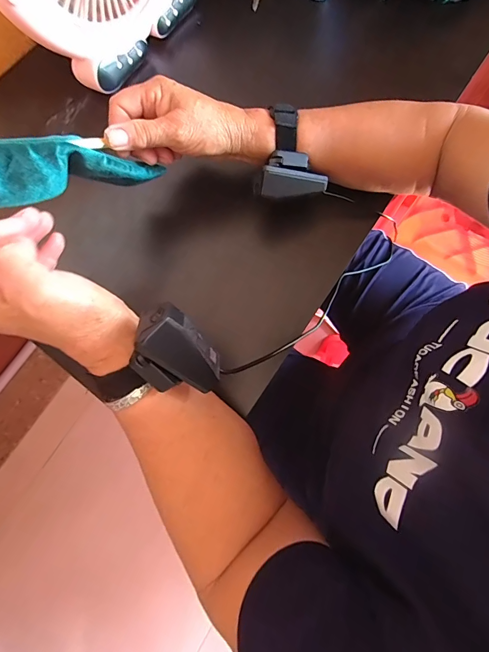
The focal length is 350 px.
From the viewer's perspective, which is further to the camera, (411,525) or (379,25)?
(379,25)

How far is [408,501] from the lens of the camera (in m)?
0.22

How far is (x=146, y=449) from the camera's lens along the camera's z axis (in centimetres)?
28.2

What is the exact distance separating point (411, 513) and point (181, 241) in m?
0.34

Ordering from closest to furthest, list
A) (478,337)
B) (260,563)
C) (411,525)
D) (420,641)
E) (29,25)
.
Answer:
(420,641), (411,525), (478,337), (260,563), (29,25)

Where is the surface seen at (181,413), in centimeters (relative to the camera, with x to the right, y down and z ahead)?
(-4.4, 5.8, 27.6)

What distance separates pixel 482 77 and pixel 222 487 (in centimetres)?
94.9

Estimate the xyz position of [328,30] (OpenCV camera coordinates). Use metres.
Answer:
(0.116, -0.407, 0.410)

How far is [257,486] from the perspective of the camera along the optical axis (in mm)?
302

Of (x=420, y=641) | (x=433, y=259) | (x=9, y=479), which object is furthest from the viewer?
(x=9, y=479)

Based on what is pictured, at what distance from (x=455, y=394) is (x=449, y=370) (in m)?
0.03

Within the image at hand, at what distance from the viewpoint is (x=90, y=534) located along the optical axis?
119.4cm

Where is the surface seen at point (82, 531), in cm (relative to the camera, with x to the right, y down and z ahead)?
(-46.4, 57.0, 118.6)

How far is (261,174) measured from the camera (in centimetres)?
30.0

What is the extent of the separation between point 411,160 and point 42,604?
1.40 metres

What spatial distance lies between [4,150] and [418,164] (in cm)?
33.1

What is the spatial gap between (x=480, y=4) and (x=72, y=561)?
1529 millimetres

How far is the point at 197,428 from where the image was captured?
0.931 feet

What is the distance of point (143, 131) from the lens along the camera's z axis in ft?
0.90

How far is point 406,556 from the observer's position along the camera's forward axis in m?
0.20

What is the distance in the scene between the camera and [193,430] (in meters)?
0.28
